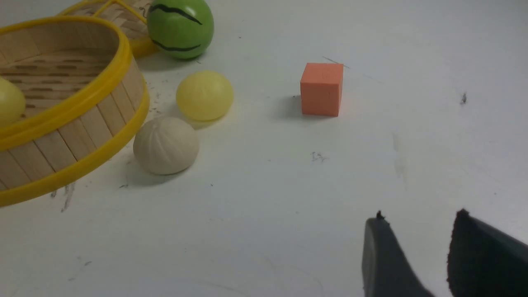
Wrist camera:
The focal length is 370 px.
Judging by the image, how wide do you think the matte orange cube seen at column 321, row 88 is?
37 millimetres
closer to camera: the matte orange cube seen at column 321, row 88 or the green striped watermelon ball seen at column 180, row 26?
the matte orange cube
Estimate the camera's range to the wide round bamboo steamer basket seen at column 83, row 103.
297 millimetres
